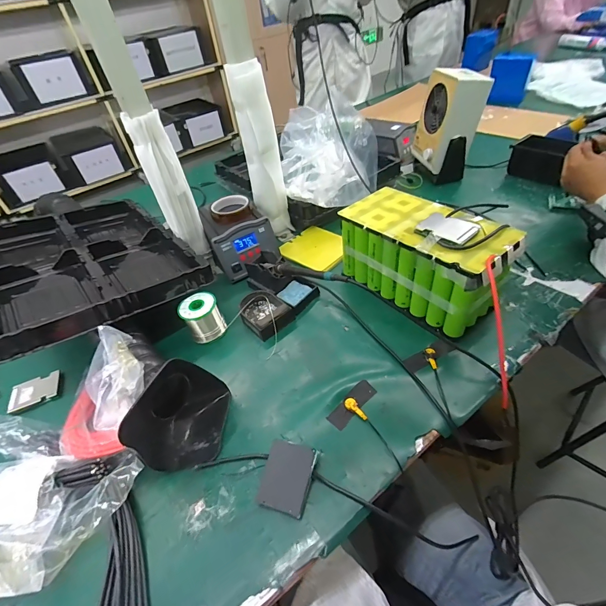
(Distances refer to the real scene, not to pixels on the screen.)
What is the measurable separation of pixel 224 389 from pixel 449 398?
343mm

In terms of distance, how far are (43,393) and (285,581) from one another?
1.679ft

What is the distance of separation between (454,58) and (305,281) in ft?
6.206

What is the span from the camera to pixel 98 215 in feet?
2.860

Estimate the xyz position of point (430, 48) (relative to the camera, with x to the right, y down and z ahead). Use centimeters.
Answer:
(66.0, -130.7, 178.1)

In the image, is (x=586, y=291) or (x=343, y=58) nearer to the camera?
(x=586, y=291)

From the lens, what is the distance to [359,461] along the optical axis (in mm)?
441

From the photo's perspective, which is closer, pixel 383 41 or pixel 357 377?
pixel 357 377

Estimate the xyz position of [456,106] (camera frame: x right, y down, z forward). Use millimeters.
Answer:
(380, -482, 845)

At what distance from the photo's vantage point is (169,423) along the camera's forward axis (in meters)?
0.484

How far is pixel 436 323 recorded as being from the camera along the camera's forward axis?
1.862ft

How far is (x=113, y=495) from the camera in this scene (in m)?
0.432

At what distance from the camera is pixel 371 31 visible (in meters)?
1.622

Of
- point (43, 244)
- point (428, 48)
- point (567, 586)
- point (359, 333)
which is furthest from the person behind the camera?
point (428, 48)

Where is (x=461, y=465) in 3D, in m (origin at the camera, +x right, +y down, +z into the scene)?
(0.485, 0.497, 1.008)

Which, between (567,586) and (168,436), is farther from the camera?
(567,586)

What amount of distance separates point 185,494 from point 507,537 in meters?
0.480

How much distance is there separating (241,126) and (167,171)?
7.40 inches

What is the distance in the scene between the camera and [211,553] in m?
0.394

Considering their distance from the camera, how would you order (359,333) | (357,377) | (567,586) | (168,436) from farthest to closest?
(567,586) → (359,333) → (357,377) → (168,436)

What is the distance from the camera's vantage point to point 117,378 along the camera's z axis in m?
0.437

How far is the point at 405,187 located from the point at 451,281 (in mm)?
556

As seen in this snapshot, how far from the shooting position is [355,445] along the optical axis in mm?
459
